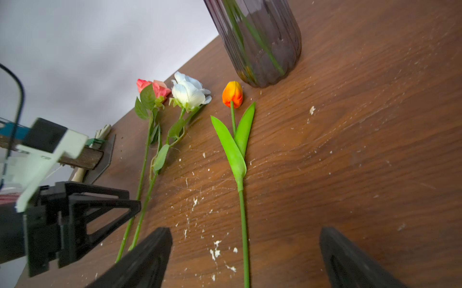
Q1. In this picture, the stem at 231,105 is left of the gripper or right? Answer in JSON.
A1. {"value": "left"}

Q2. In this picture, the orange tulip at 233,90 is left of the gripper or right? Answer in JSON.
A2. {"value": "left"}

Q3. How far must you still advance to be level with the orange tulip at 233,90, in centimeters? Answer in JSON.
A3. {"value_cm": 20.5}

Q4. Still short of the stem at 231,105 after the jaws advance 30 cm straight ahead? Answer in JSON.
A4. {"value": false}

